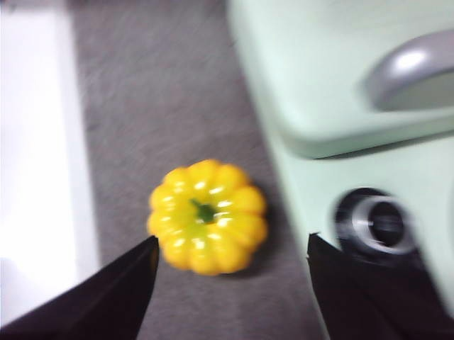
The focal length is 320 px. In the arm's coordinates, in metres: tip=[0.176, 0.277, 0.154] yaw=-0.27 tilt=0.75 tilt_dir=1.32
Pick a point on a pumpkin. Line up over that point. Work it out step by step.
Pumpkin: pixel (207, 215)
Going straight down, the gripper lands at: (234, 266)
Gap right in the image ≈ -0.018 m
Gap up in the image ≈ 0.032 m
Image right, in the arm's axes = (cos(yaw), sin(yaw)) = (cos(-0.27), sin(-0.27)) = (0.964, -0.267)
Image up, in the arm's axes = (-sin(yaw), cos(yaw)) = (0.267, 0.964)
Move = gap right × image right + gap up × image up = -0.018 × (0.964, -0.267) + 0.032 × (0.267, 0.964) = (-0.009, 0.036) m
Goal = tip + move = (0.176, 0.277) + (-0.009, 0.036) = (0.167, 0.313) m
Length of the move = √((-0.009)² + 0.036²) = 0.037 m
Already lined up (within 0.02 m)? 0.037 ≥ 0.02, so no
